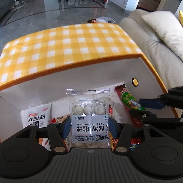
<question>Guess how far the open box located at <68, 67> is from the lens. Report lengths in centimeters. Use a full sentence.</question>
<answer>Along the camera's viewing axis, the open box located at <68, 67> is 15.8 centimeters out.</answer>
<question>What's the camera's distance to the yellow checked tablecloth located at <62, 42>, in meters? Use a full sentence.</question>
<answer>The yellow checked tablecloth located at <62, 42> appears at a camera distance of 0.340 meters.</answer>
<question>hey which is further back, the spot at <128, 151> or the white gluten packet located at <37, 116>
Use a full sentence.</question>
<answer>Between the white gluten packet located at <37, 116> and the spot at <128, 151>, the one that lies farther from the camera is the white gluten packet located at <37, 116>.</answer>
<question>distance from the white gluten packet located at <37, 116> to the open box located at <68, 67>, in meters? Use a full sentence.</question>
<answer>The open box located at <68, 67> lies at a distance from the white gluten packet located at <37, 116> of about 0.128 meters.</answer>
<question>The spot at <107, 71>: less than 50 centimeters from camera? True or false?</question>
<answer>true</answer>
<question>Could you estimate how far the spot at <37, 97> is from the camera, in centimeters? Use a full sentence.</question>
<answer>The distance between the lens and the spot at <37, 97> is 19.8 centimeters.</answer>
